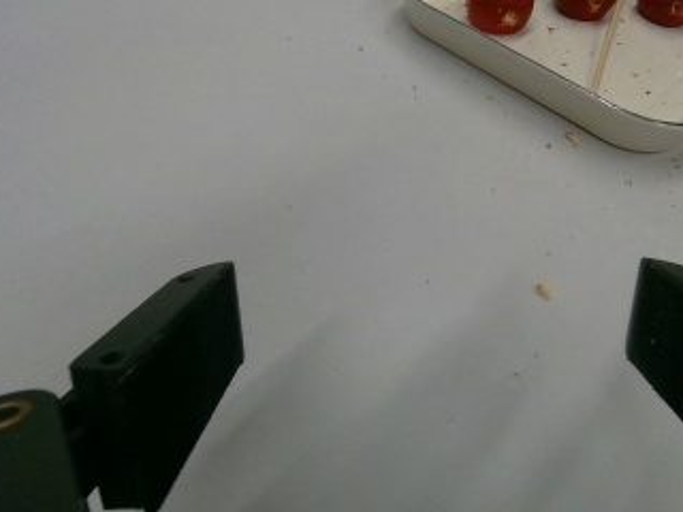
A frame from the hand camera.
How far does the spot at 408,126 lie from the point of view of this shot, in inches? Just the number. 7
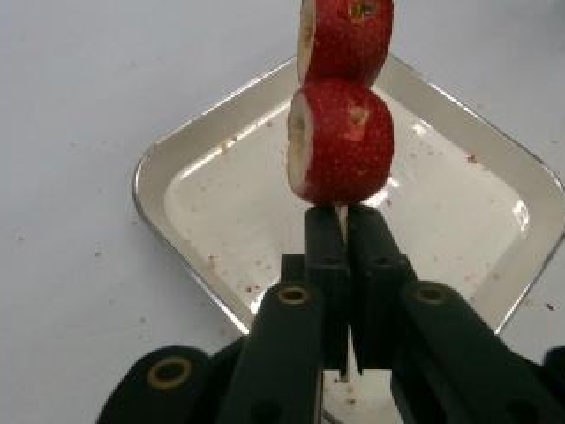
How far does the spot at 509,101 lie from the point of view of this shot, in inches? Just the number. 9
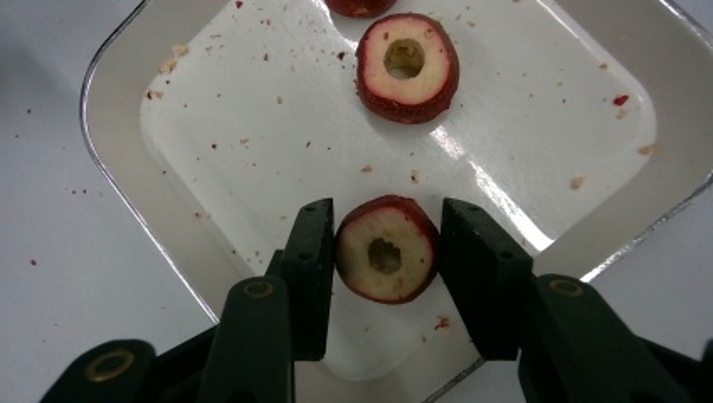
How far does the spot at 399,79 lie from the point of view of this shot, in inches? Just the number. 4
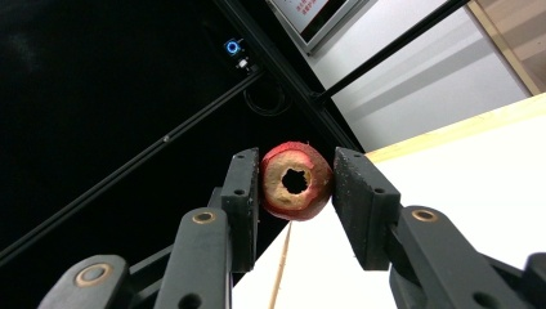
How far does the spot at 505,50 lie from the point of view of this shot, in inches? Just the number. 46
